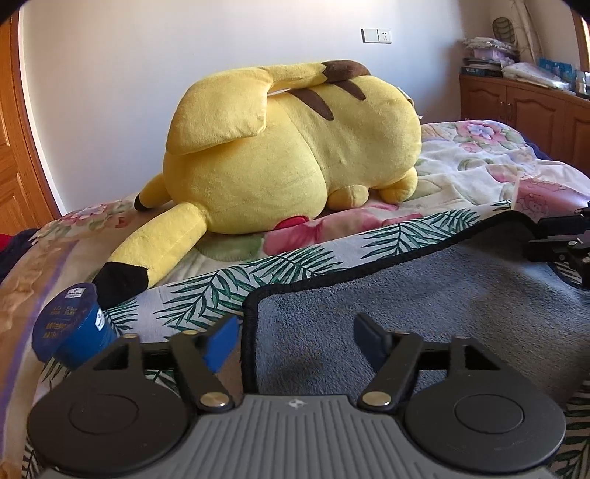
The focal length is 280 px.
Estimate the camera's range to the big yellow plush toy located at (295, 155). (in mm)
That's 306 millimetres.
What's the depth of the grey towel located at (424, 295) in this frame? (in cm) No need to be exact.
Roughly 18 centimetres.
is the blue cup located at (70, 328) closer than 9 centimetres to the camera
no
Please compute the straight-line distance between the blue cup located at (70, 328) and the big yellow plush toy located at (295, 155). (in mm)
Somewhere around 281 millimetres.
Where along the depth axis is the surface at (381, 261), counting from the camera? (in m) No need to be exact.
Estimated at 0.22 metres.
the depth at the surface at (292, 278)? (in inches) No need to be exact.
9 inches from the camera.
